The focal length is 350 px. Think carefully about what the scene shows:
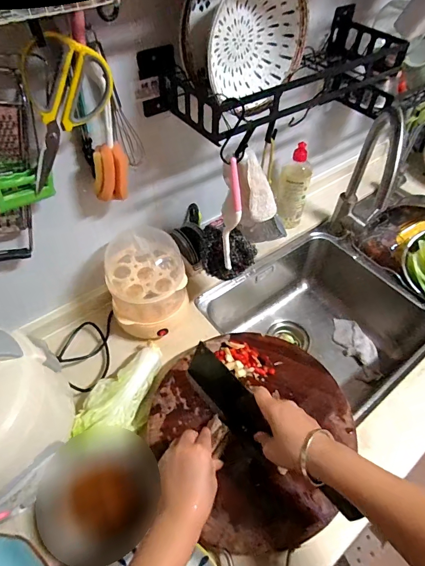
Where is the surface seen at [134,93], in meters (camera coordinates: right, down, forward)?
(-0.115, -0.280, 0.518)

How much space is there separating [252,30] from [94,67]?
0.757 feet

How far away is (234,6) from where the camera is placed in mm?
451

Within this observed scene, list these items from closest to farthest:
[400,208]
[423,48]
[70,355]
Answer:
[70,355] < [423,48] < [400,208]

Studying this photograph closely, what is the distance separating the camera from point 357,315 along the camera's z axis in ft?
3.109

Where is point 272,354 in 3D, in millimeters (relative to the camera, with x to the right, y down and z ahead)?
(105, 126, 628)

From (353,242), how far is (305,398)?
503mm

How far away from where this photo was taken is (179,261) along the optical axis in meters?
0.640

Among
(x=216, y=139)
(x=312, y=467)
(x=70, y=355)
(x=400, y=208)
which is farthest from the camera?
(x=400, y=208)

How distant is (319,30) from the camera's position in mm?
652

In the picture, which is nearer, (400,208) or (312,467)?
(312,467)

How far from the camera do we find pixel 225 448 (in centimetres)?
52.6

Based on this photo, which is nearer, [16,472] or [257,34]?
[16,472]

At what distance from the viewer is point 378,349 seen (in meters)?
0.903

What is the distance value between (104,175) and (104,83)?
0.411ft

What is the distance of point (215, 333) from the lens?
717 millimetres

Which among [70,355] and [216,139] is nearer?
[216,139]

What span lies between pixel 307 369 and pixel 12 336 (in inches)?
18.00

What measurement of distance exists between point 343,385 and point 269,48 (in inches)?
29.44

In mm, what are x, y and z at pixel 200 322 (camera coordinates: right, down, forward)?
(-23, 79, 714)

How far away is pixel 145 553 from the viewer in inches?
14.43

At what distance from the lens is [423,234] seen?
2.699ft

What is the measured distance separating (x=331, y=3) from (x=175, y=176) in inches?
16.61
